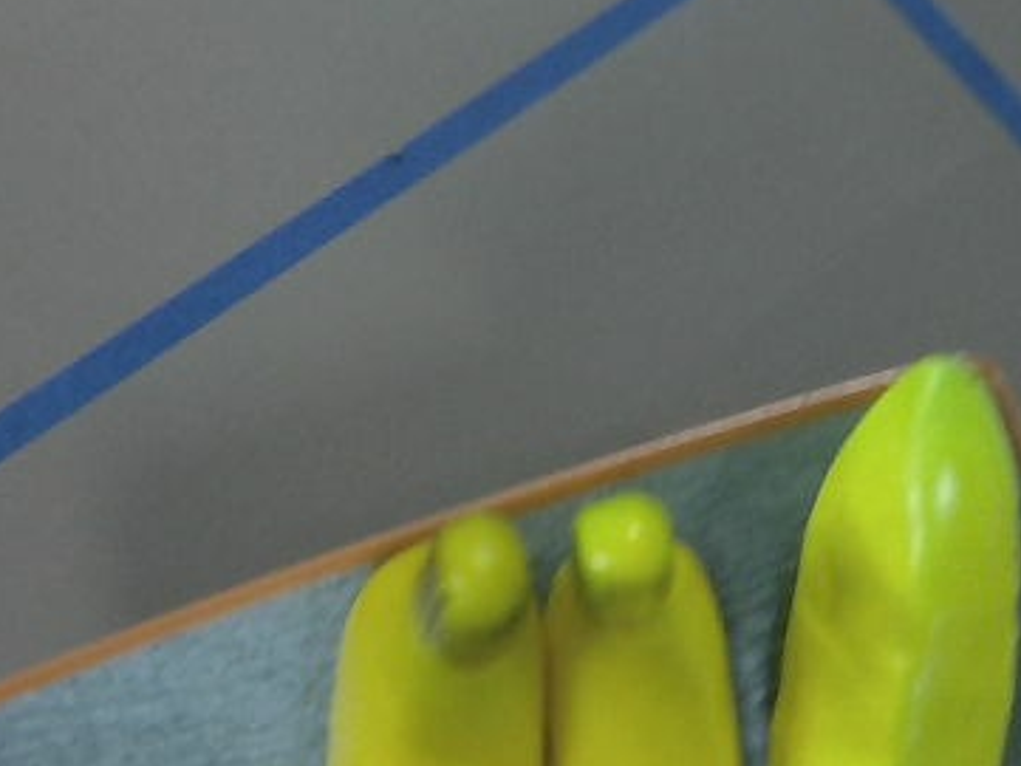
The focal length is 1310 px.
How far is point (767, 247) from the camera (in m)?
0.327
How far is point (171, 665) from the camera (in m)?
0.228
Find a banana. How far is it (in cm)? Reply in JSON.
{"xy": [903, 631], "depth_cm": 21.9}
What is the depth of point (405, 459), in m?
0.302
